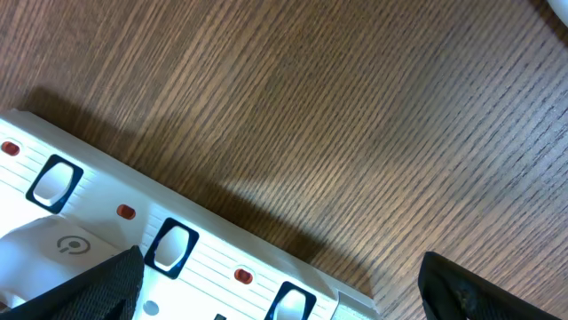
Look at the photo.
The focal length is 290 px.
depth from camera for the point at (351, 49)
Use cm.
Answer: I'd estimate 11.6 cm.
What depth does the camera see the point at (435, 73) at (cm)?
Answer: I'd estimate 11.4 cm.
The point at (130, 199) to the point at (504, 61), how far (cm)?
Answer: Best guess: 15.8 cm.
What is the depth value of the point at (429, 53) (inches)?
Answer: 4.5 in.
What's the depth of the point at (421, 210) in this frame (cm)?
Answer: The depth is 12.4 cm.
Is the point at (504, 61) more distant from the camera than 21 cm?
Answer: No.
